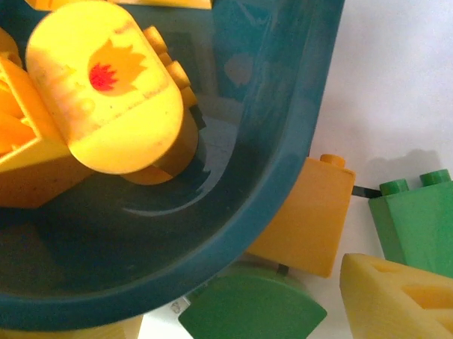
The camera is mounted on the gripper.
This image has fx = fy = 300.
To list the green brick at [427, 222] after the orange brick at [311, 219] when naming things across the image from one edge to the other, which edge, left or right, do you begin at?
left
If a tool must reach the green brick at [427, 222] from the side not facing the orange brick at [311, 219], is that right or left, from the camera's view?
right
